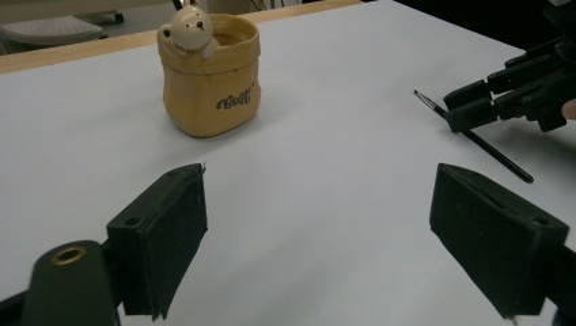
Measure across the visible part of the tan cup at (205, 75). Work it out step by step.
Actual size ~ 7.3 cm
Endpoints: (165, 80), (257, 70)
Size in pixels = sqrt((257 - 165)**2 + (80 - 70)**2) = 93 px
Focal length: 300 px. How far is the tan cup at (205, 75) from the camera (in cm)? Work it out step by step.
Depth = focal length * actual size / size in pixels = 300 * 7.3 / 93 = 23.5 cm
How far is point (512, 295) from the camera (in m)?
0.065
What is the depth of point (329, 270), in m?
0.179
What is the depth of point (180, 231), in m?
0.079
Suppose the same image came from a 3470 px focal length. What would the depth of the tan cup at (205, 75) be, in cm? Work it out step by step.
Depth = focal length * actual size / size in pixels = 3470 * 7.3 / 93 = 272.4 cm
